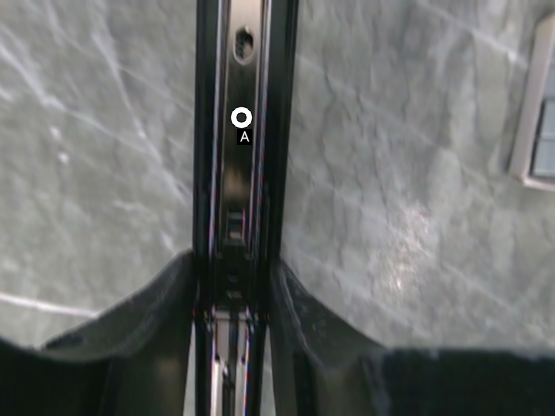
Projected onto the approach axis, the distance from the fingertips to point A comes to one inch.
